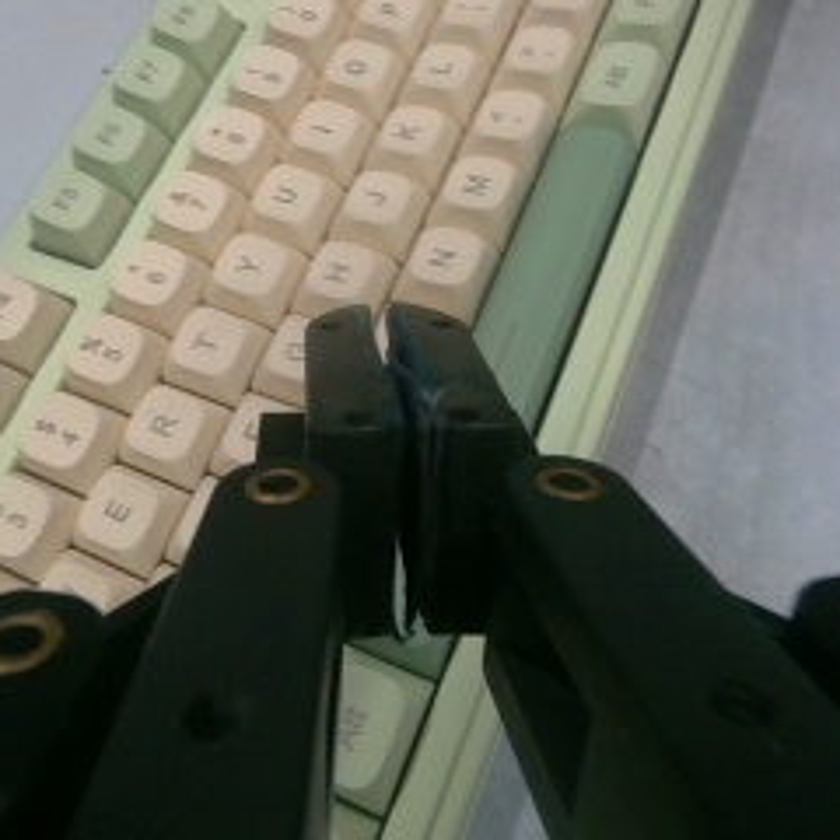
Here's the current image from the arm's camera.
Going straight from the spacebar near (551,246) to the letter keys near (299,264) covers 0.05 m.
